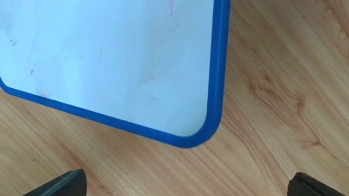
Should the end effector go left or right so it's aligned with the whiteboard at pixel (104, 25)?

left

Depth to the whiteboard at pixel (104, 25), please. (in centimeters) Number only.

19.2

